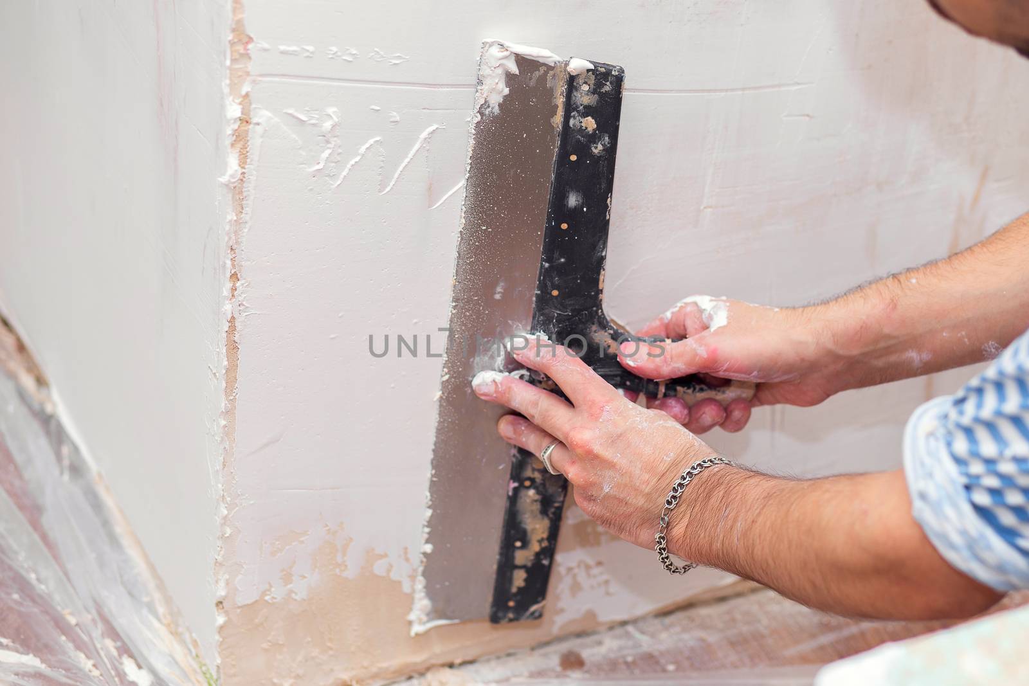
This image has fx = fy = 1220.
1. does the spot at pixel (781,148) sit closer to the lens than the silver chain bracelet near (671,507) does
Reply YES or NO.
NO
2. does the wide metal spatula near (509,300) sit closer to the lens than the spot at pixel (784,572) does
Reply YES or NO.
NO
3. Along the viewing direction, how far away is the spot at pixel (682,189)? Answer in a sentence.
The distance between the lens and the spot at pixel (682,189) is 79.6 centimeters.
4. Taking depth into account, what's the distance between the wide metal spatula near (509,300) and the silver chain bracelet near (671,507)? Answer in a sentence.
The distance of the wide metal spatula near (509,300) from the silver chain bracelet near (671,507) is about 16.0 centimeters.
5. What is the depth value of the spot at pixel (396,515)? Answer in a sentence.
The range from the camera to the spot at pixel (396,515) is 81.5 centimeters.
